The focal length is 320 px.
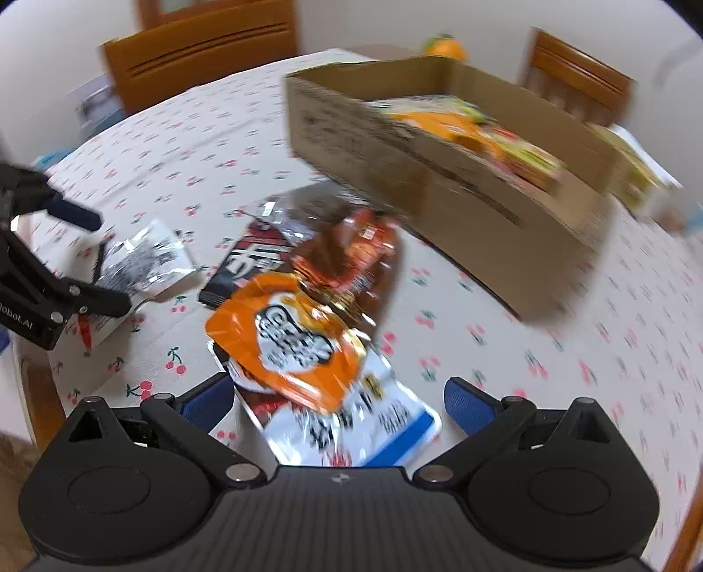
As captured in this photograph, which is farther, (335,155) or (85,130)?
(85,130)

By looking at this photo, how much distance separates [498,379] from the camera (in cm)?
17.1

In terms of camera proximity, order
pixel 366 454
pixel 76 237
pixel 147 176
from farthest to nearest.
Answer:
1. pixel 147 176
2. pixel 76 237
3. pixel 366 454

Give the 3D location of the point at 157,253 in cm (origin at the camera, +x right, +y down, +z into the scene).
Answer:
(-12.2, -3.2, 19.4)

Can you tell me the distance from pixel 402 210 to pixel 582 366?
0.167m

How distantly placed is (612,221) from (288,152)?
1.166 feet

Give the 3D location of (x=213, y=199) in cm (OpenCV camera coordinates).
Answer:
(-10.5, -8.5, 24.8)

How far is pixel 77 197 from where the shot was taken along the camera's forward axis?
0.261m

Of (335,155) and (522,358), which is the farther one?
(335,155)

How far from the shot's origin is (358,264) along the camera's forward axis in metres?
0.186

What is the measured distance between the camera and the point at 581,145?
10.27 inches

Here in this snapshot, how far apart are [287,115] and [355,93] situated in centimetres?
8.2

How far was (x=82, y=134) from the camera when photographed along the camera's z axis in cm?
102.0

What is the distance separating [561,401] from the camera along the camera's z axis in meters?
0.161

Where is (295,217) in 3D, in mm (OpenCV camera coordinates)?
(-28, -52, 195)

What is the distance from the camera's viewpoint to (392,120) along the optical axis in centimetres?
17.5

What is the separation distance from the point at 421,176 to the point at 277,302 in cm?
11.4

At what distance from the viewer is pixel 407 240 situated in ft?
0.741

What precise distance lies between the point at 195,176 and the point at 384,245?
0.642ft

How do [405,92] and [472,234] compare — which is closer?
[472,234]

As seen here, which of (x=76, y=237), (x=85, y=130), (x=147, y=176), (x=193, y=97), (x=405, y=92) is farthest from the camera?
(x=85, y=130)

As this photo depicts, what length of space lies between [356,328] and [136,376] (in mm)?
133

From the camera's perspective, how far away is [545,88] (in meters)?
0.790
